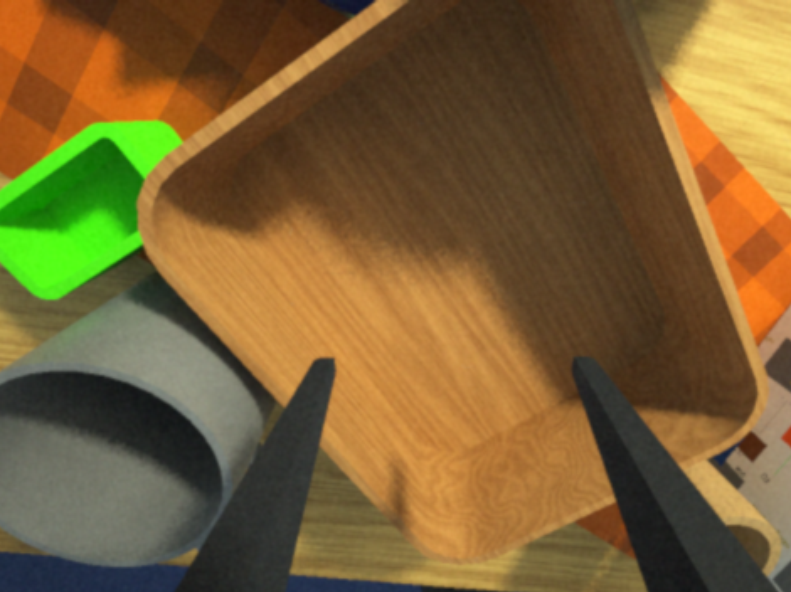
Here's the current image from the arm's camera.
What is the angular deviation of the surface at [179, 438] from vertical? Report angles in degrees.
0

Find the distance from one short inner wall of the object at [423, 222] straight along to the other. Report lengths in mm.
197

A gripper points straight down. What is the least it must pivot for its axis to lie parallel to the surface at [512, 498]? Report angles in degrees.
0

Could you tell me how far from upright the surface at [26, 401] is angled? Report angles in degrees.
0

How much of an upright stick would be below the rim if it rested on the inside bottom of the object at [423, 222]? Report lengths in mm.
69

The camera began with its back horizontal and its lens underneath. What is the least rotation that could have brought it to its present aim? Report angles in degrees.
22

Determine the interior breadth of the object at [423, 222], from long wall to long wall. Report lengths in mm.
153

